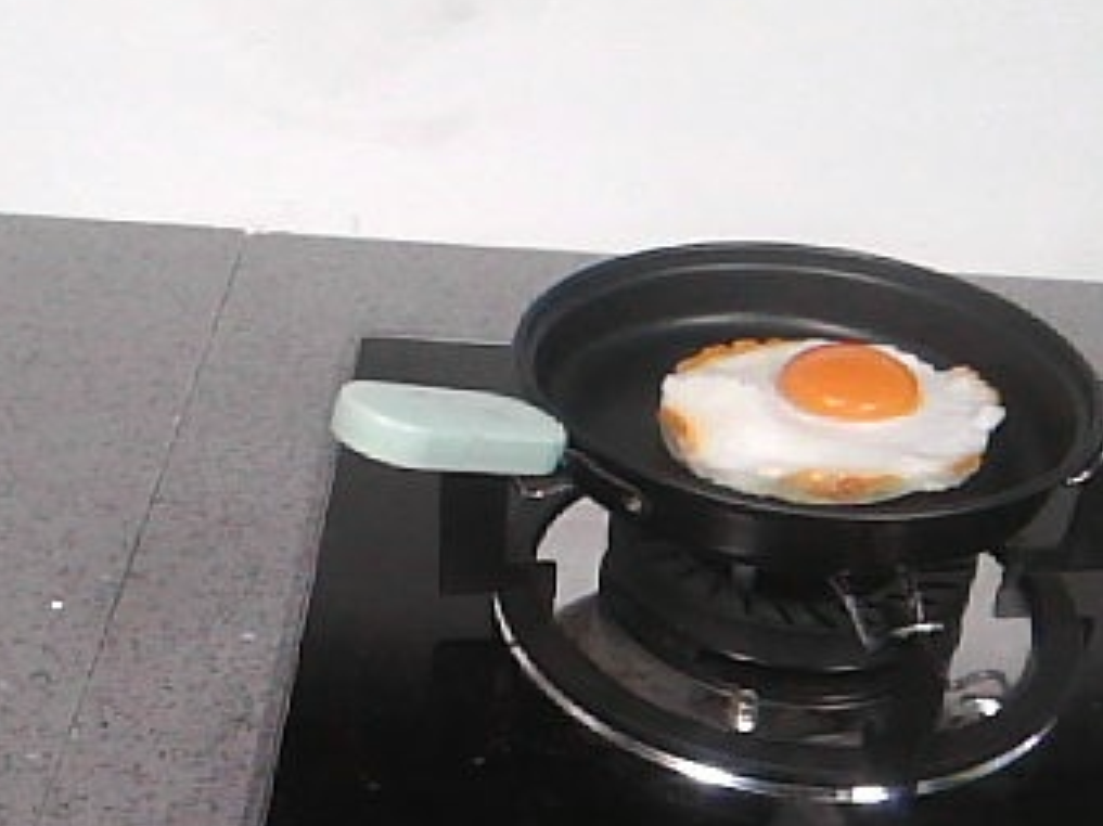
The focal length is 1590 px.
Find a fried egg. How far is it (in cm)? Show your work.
Pixel: (776, 417)
Edges: (662, 421), (1000, 421)
Size in the image = 1000 - 662 = 338 px
True size ~ 9.8 cm
Depth = focal length * true size / size in the image = 1590 * 9.8 / 338 = 46.1 cm
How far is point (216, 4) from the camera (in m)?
0.670
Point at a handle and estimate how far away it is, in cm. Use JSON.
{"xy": [401, 424], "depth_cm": 36.2}
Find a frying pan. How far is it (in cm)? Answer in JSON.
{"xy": [603, 336], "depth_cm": 50.2}
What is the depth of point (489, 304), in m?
0.679
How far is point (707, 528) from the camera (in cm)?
40.8
